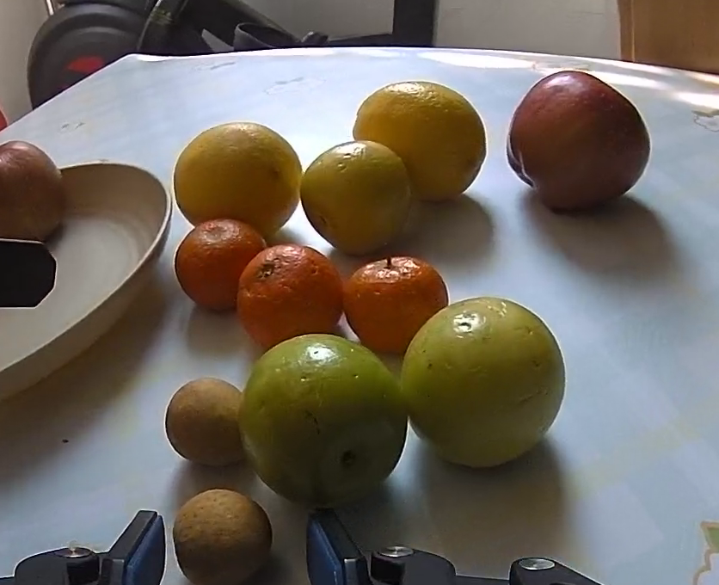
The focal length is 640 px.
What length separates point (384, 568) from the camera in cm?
9.7

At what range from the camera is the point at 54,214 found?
321 mm

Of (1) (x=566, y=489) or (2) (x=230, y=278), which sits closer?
(1) (x=566, y=489)

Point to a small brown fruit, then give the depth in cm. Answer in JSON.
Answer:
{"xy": [223, 538], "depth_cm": 13.6}

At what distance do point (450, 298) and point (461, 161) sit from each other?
0.069 metres

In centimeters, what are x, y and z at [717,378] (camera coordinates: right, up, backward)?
(12.7, -2.5, -19.9)

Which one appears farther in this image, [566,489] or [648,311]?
[648,311]

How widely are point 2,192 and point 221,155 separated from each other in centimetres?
12.5

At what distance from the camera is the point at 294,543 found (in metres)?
0.171

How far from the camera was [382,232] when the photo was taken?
265 millimetres

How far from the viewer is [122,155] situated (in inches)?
16.66

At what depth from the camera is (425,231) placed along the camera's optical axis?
11.37 inches

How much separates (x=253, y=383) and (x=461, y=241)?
0.139m

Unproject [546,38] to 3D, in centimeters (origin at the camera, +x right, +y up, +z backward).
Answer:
(35.6, 46.7, -108.3)

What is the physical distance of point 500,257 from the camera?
0.879 feet

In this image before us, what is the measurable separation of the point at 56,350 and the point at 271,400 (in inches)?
4.11

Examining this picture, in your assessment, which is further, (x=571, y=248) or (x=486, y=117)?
(x=486, y=117)

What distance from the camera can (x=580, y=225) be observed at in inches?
10.97
